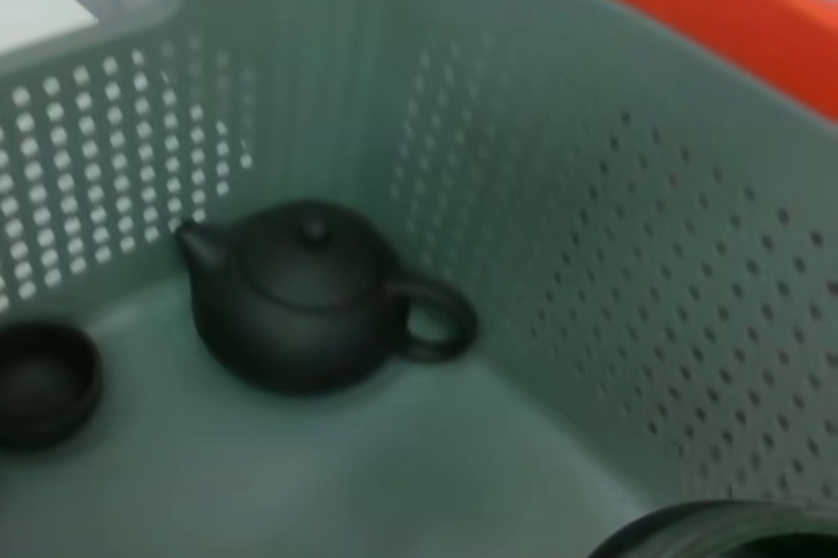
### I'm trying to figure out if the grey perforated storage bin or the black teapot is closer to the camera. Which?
The grey perforated storage bin

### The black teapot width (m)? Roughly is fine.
0.08 m

